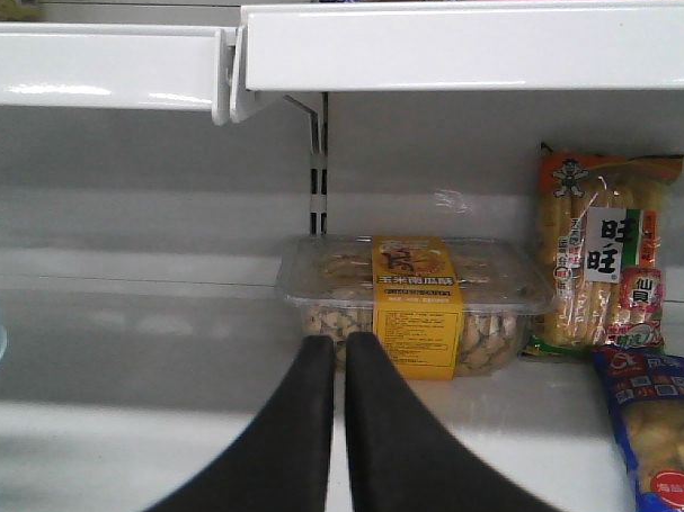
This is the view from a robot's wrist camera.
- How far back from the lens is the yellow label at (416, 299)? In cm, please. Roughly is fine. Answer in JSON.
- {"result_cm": 45}
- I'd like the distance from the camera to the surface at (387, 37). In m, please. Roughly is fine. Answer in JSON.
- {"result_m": 0.19}
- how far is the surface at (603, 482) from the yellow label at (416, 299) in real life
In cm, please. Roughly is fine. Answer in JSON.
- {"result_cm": 18}
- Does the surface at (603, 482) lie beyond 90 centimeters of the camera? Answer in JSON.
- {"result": false}
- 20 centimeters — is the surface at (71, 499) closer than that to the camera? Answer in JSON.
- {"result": false}
